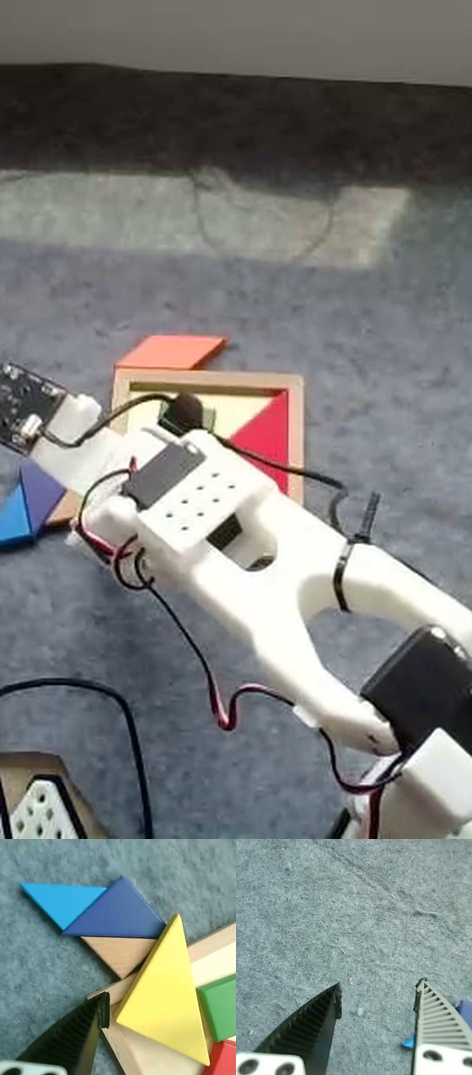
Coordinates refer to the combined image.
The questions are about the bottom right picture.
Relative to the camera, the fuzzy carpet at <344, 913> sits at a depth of 18.3 cm.
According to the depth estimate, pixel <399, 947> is 18.2 cm from the camera.
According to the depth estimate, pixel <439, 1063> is 7.1 cm from the camera.
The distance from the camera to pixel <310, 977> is 17.5 cm.
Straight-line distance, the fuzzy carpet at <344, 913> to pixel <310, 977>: 5.9 cm.
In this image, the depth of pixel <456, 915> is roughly 18.8 cm.
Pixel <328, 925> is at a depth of 18.1 cm.
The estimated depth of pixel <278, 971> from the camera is 17.4 cm.
